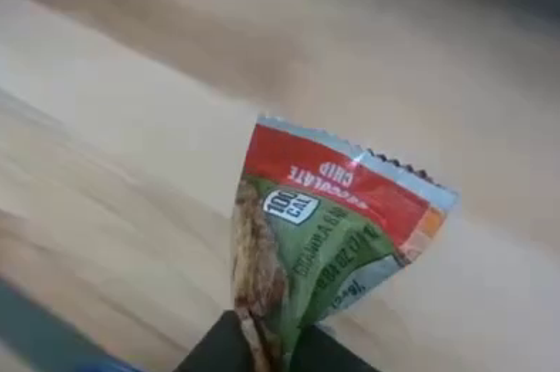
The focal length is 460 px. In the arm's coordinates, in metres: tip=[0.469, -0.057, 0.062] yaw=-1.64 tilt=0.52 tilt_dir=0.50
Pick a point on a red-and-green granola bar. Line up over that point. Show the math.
Red-and-green granola bar: pixel (327, 234)
Where the gripper would land: (296, 313)
Error right in the image ≈ 0.017 m
Error up in the image ≈ 0.020 m
Image right, in the arm's axes = (cos(yaw), sin(yaw)) = (cos(-1.64), sin(-1.64)) = (-0.069, -0.998)
Image up, in the arm's axes = (-sin(yaw), cos(yaw)) = (0.998, -0.069)
Move = error right × image right + error up × image up = 0.017 × (-0.069, -0.998) + 0.020 × (0.998, -0.069) = (0.019, -0.018) m
Target = tip + move = (0.469, -0.057) + (0.019, -0.018) = (0.488, -0.075) m
Distance to move = √(0.019² + (-0.018)²) = 0.026 m
Lined up before the move (within 0.02 m)? 0.026 ≥ 0.02, so no
